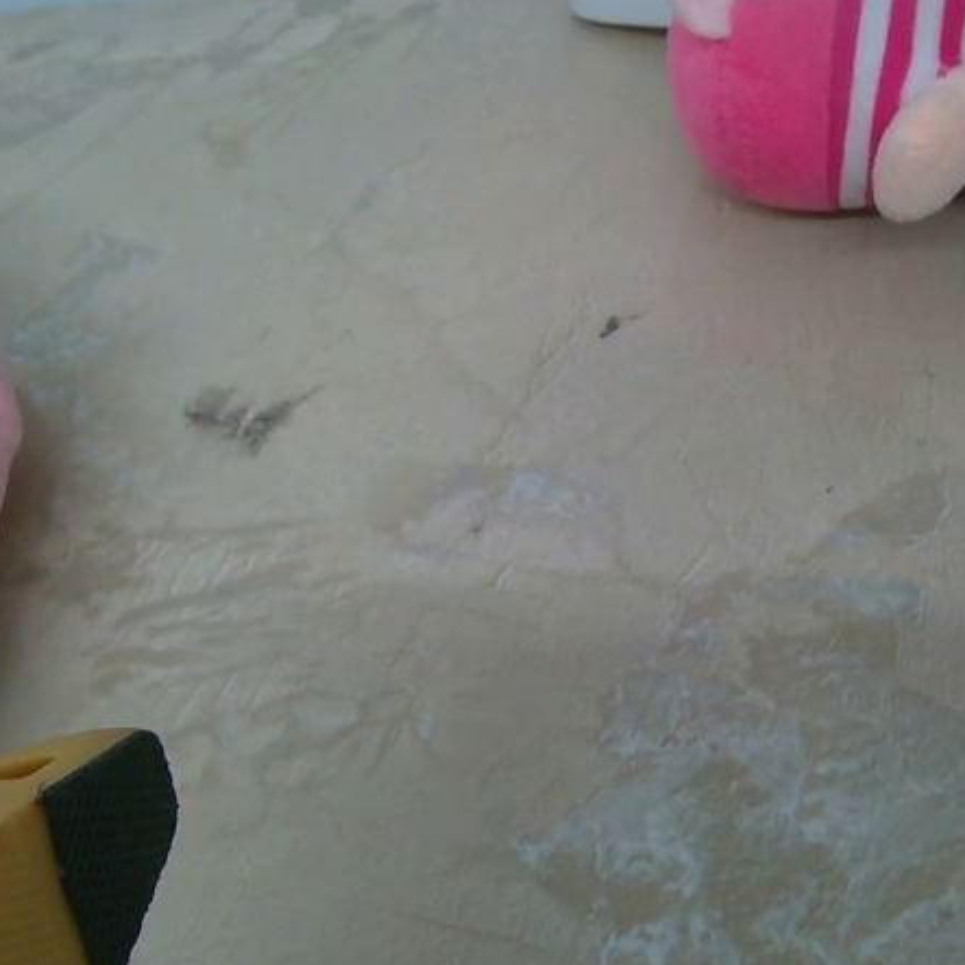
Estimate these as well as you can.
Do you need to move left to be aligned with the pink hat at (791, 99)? no
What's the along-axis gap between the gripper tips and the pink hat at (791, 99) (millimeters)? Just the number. 152
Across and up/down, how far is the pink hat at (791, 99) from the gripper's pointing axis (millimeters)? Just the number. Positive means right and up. 47, 63
